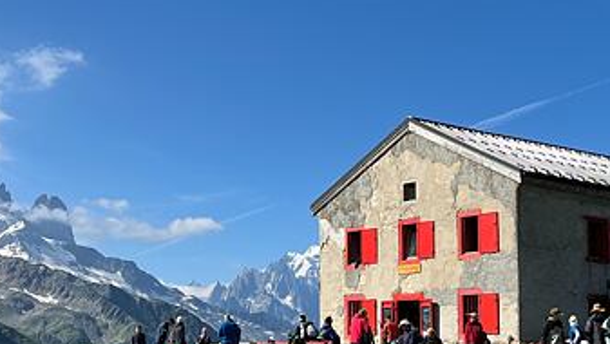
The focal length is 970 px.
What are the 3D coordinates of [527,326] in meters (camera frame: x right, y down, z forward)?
(7.21, 5.04, 32.57)

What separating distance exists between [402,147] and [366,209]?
9.57 feet

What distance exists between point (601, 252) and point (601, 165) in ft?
19.7

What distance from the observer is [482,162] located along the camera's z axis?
34322 mm

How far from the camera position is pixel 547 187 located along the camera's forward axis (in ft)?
113

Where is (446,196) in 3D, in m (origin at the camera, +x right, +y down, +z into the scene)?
(5.04, 0.87, 35.57)

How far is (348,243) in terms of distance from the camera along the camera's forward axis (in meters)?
39.1

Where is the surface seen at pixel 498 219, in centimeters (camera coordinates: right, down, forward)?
(647, 160, 3343)

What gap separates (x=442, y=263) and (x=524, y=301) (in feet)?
11.6

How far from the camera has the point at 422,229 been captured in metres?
36.1

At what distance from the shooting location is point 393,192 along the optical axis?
37604 mm

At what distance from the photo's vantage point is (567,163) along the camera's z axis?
38270 millimetres

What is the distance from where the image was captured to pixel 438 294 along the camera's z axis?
35239 millimetres

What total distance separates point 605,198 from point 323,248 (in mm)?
11112

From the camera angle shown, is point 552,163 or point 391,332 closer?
point 391,332

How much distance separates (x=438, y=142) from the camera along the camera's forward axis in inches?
1424

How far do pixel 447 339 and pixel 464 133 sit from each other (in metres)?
7.94

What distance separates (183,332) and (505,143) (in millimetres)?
14767

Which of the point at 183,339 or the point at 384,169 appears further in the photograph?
the point at 384,169

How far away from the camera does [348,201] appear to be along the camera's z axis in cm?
3937
